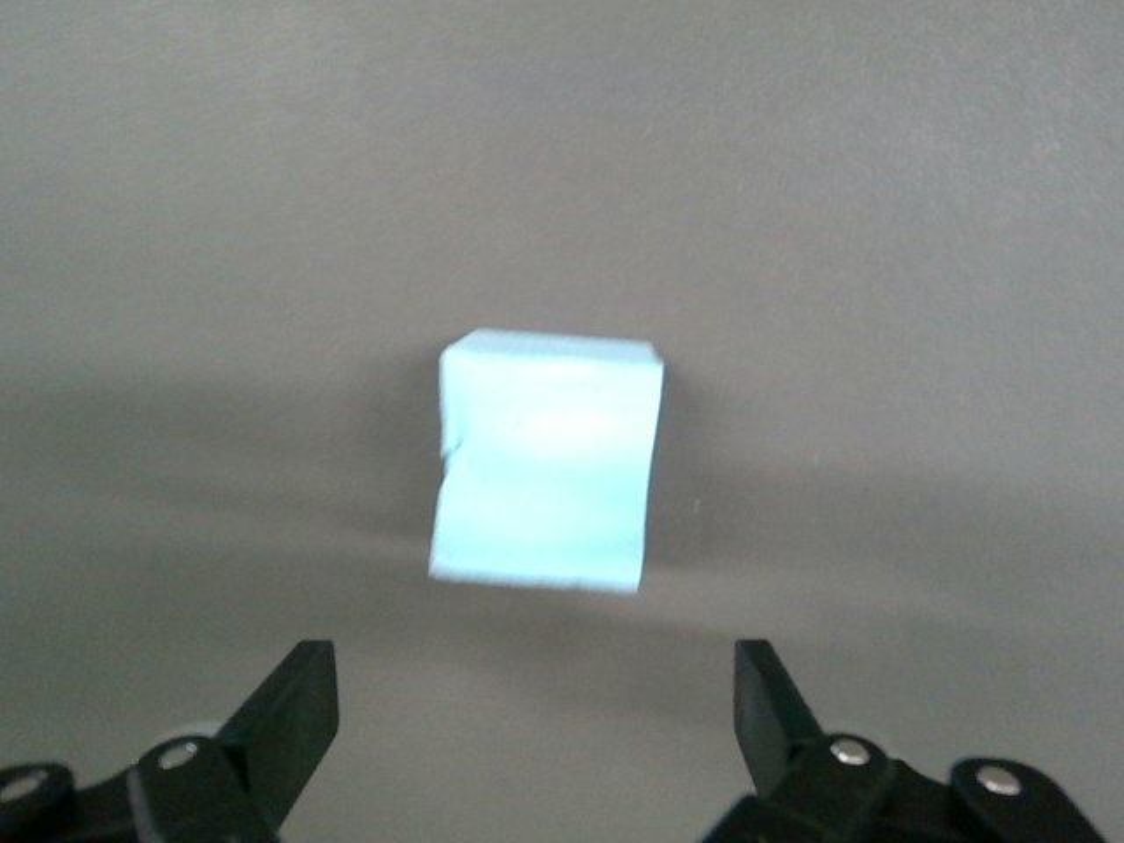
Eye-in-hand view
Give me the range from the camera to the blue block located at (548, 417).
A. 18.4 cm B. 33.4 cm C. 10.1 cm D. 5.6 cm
A

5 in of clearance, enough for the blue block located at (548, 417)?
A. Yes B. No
A

